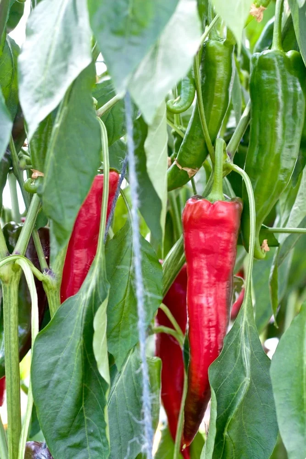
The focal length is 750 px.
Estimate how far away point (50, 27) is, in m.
0.450
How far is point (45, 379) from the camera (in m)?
0.477
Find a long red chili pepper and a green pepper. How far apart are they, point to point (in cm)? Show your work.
Long red chili pepper: at (207, 288), depth ≈ 55.8 cm
Green pepper: at (213, 110), depth ≈ 56.1 cm
Gap in the image plane ≈ 13.3 cm
Depth gap = 56.1 − 55.8 = 0.3 cm
Total distance = √(gap in the image plane² + depth gap²) = √(13.3² + 0.3²) = 13.3 cm
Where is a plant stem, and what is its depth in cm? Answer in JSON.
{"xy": [202, 107], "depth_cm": 53.1}
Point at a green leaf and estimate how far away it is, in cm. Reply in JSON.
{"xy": [73, 373], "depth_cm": 47.9}
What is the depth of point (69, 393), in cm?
47.7
